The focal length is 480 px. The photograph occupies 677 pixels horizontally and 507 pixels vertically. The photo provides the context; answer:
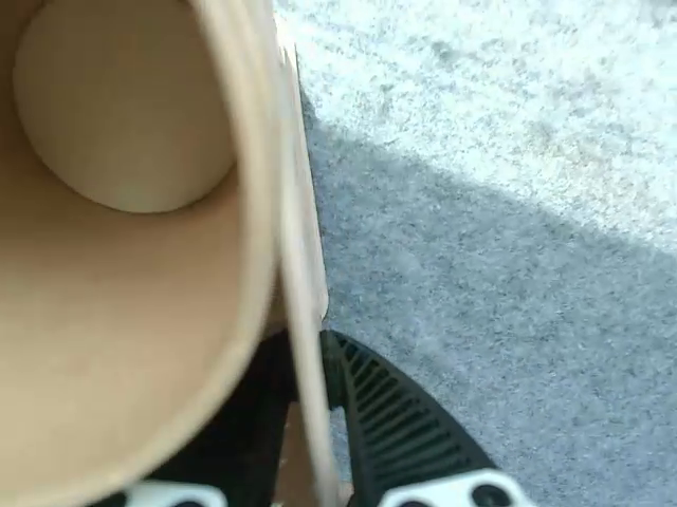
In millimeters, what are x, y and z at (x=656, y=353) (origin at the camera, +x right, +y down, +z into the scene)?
(152, 49, 237)

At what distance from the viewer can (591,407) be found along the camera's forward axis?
9.73 inches

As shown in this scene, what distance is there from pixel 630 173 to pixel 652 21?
60 mm

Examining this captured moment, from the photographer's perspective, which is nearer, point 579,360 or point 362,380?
point 362,380

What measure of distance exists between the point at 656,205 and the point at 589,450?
0.135 m

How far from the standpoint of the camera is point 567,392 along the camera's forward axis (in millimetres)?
243

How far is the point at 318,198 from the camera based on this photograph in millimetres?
208

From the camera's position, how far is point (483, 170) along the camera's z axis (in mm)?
205

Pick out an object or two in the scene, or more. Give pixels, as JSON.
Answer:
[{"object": "cup", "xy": [116, 127]}]

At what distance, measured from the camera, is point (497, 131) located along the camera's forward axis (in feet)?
0.655

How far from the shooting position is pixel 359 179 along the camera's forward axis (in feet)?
0.674

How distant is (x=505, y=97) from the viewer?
195 mm

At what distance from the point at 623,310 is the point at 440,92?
0.445 feet

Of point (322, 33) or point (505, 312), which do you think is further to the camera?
point (505, 312)

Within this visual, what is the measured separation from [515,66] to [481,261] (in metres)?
0.084

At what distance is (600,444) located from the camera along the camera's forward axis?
25.5 centimetres

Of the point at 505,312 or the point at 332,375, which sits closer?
the point at 332,375

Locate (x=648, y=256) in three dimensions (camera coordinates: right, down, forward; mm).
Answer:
(137, 1, 219)
